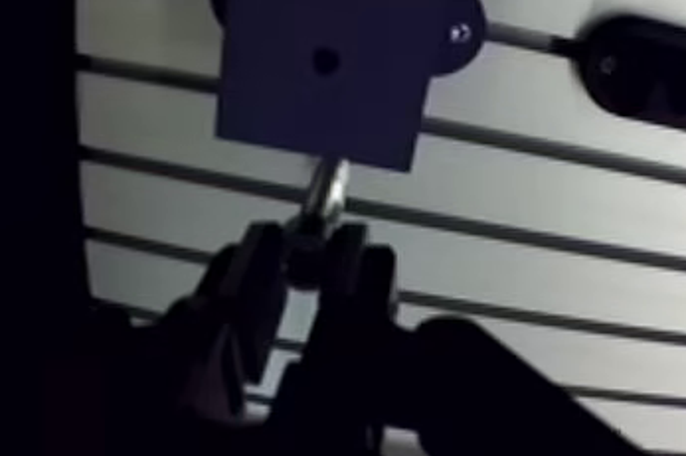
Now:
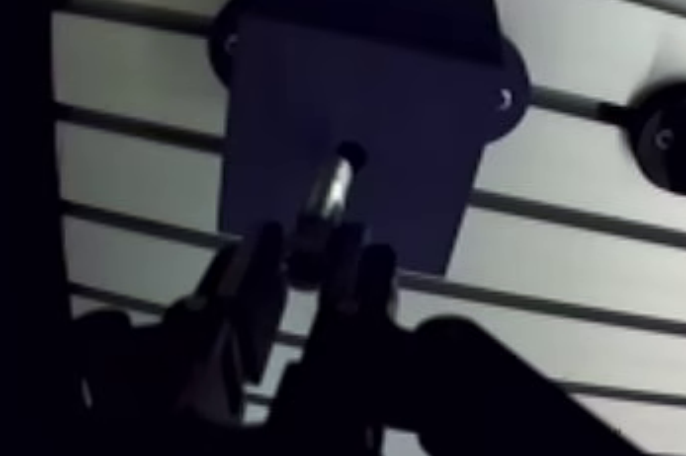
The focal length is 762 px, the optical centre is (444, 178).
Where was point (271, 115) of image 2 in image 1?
[260, 29]
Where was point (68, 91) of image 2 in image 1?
[89, 43]
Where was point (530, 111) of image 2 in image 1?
[487, 46]
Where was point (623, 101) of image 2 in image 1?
[570, 34]
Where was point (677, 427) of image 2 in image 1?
[652, 363]
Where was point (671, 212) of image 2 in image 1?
[624, 140]
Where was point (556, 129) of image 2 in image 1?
[511, 62]
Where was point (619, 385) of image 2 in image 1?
[592, 318]
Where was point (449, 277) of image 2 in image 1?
[426, 206]
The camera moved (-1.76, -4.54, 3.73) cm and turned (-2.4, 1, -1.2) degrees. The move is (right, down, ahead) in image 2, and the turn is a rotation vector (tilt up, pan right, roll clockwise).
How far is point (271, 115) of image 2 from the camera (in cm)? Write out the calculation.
Same point in image 1: (260, 29)
Lens distortion: too large to triangulate
Estimated depth ≈ 21.1 cm
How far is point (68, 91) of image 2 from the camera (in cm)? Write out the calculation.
Same point in image 1: (89, 43)
Lens distortion: too large to triangulate
Estimated depth ≈ 28.4 cm
